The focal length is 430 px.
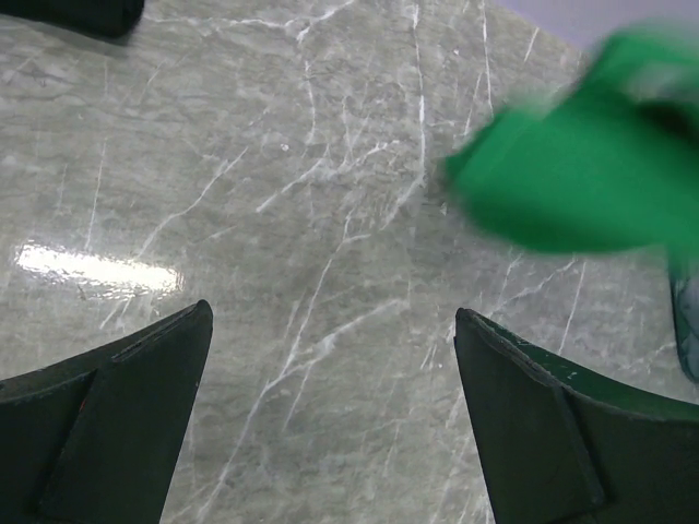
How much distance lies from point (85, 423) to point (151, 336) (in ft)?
0.10

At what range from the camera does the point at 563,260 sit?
514 mm

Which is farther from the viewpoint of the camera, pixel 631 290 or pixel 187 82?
pixel 631 290

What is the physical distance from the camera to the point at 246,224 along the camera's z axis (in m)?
0.36

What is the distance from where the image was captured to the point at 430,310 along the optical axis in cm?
42.7

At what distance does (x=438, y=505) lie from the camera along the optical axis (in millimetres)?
401

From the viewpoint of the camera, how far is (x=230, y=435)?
335 mm

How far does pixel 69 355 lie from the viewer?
0.981ft

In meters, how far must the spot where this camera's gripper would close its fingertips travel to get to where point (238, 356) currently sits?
0.22

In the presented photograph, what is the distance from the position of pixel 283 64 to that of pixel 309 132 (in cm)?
6.8

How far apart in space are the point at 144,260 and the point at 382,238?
21.1 cm

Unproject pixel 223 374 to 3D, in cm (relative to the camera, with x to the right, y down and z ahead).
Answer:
(-9.9, 8.8, 33.9)

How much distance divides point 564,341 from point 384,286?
0.799 ft

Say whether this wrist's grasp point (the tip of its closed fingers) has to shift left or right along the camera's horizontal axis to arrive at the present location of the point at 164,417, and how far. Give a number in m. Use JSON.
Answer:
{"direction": "left", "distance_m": 0.043}

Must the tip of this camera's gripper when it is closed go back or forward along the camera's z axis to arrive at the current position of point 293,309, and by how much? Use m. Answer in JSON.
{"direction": "forward", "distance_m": 0.221}

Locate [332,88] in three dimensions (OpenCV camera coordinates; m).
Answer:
(-0.015, -0.172, 0.417)

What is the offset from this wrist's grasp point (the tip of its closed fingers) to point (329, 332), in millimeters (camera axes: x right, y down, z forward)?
(-11, 42, 231)

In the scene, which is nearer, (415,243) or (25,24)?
(25,24)

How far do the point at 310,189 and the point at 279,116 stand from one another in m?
0.07

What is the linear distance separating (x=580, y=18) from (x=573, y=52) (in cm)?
4.7

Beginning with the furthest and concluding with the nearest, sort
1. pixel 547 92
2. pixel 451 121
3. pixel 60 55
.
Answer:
pixel 547 92 → pixel 451 121 → pixel 60 55

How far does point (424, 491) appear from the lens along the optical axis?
1.301ft

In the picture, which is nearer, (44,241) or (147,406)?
(147,406)

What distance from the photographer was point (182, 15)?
366mm

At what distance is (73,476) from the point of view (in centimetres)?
7.7

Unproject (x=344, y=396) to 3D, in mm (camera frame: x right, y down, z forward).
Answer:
(-3, 117, 378)

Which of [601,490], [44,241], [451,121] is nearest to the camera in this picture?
[601,490]
